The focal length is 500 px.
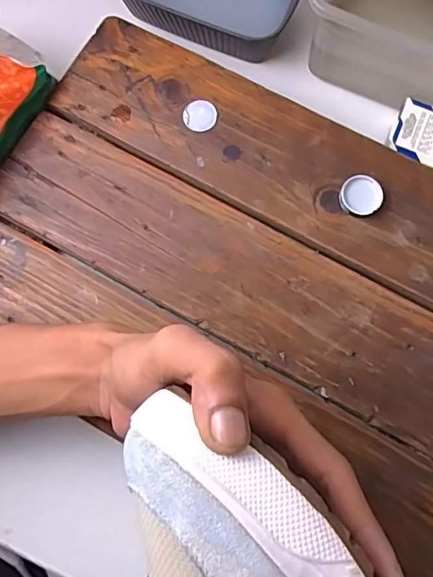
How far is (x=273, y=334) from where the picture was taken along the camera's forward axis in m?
0.360

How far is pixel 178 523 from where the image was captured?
0.202 metres

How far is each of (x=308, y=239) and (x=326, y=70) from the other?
0.168 metres

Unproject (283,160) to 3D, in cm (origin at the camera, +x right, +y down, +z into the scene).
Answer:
(5.3, -10.1, 37.5)

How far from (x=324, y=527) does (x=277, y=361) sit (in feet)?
0.533

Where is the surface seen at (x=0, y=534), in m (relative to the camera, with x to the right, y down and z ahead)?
(-0.154, 0.173, 0.392)

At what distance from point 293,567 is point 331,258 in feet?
0.708

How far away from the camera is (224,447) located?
0.636 ft

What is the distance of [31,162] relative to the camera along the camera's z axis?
387 mm

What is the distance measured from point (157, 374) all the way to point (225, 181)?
19.2 centimetres

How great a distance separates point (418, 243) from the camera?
362mm

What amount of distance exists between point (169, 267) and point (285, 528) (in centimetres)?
21.2

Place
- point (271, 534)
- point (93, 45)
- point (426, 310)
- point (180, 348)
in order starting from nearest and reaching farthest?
point (271, 534), point (180, 348), point (426, 310), point (93, 45)

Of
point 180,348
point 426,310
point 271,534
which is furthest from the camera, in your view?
point 426,310

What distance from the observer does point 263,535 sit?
0.643 feet

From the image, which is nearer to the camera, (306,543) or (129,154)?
(306,543)

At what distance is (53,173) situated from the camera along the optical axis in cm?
38.5

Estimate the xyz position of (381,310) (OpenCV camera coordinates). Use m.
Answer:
(0.120, 0.014, 0.359)

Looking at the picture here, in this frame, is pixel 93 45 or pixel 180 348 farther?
pixel 93 45

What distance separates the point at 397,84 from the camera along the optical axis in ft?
1.307

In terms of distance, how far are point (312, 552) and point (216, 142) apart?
11.16 inches

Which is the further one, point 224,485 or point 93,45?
point 93,45

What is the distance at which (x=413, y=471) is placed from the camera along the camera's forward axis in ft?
1.126
